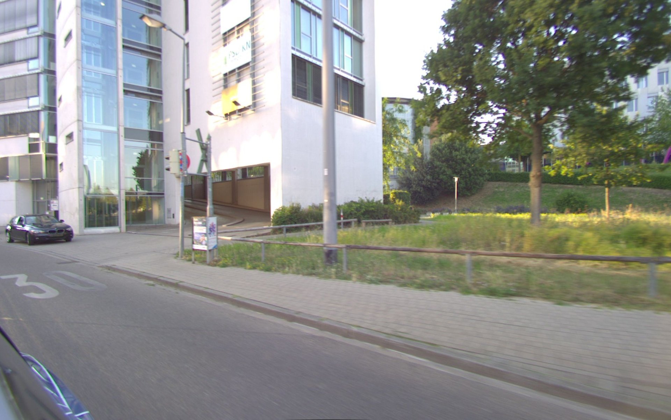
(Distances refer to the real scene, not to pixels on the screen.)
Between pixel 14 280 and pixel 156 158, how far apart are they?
2187 cm

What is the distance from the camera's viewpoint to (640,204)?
3631cm

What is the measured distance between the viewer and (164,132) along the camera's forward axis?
2708 centimetres

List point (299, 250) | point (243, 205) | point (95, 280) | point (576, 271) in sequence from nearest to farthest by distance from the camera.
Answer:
1. point (576, 271)
2. point (95, 280)
3. point (299, 250)
4. point (243, 205)

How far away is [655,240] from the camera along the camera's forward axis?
838 centimetres

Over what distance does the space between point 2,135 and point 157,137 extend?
55.6ft

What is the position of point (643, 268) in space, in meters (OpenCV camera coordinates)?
(5.94, 1.11, 6.61)

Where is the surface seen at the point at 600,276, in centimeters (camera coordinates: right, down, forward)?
(492, 120, 636)

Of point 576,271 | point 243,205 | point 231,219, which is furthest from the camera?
point 243,205

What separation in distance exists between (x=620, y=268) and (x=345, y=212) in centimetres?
1286

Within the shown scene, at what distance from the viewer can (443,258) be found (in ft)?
27.6

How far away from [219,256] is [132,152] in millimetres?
24501

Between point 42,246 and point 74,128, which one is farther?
point 74,128

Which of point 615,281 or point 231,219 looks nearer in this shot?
point 615,281

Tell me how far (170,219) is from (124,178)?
4814 mm

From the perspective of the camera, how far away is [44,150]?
30.5m

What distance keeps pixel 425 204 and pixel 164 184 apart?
118 feet

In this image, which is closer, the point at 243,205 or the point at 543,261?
the point at 543,261

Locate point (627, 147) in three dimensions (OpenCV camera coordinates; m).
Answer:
(14.39, -2.87, 16.90)

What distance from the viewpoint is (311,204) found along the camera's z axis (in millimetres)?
19769

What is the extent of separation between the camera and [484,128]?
599 inches

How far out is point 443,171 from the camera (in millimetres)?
48917

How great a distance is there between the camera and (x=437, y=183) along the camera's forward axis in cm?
4984
